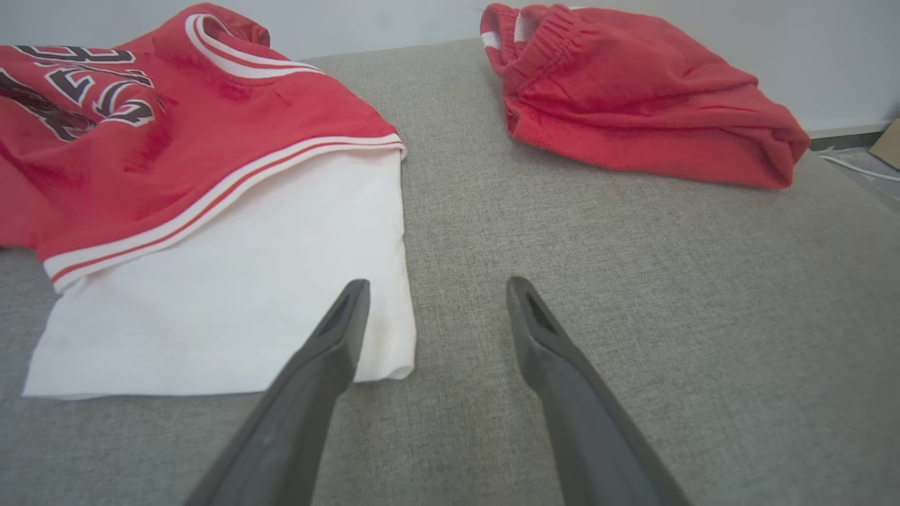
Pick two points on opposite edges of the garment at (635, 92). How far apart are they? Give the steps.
Real size ≈ 13.4 cm
Opposite edges: (500, 76), (788, 111)
Size in the image = sqrt((788 - 500)^2 + (111 - 76)^2) = 290 px
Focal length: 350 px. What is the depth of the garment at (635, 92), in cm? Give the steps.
Distance = focal length * real size / size in the image = 350 * 13.4 / 290 = 16.2 cm
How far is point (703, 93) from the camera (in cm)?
15.9
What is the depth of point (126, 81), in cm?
18.4
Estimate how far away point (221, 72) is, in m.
0.201
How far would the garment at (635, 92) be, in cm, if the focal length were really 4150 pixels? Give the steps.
Distance = focal length * real size / size in the image = 4150 * 13.4 / 290 = 191.8 cm
